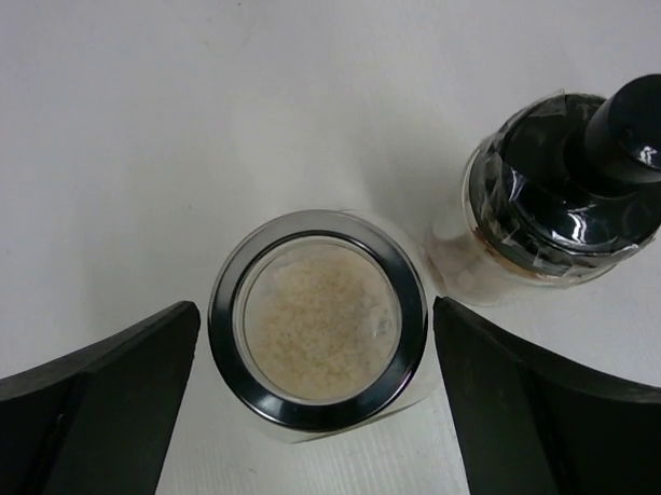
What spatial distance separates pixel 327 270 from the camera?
0.138 metres

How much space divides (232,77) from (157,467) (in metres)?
0.229

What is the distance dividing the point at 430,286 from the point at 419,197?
0.051m

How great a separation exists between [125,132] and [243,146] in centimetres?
7.7

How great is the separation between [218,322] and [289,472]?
124mm

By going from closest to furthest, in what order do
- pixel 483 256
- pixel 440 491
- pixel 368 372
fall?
pixel 368 372 → pixel 483 256 → pixel 440 491

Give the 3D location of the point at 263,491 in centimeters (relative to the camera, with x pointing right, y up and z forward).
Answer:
(-3.4, -12.4, 21.3)

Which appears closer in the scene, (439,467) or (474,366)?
(474,366)

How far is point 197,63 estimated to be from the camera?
274 mm

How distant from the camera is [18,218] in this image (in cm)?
25.7

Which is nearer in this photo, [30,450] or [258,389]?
[30,450]

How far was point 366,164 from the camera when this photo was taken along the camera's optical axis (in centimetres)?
24.9

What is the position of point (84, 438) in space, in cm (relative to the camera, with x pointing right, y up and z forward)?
(-4.7, -3.7, 8.1)

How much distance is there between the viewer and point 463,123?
251mm

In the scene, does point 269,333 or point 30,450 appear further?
point 269,333

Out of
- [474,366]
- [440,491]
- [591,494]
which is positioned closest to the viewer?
[591,494]

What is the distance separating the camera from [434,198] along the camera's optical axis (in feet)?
0.793

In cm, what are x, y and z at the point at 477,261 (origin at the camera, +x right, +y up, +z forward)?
(6.0, -0.6, 17.4)

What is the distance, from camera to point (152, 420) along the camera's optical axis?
111mm

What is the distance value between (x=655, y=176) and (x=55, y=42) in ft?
1.126

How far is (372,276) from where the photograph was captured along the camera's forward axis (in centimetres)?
13.5

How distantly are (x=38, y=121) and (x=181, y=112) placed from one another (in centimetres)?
9.5

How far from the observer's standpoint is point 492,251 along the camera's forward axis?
149 millimetres
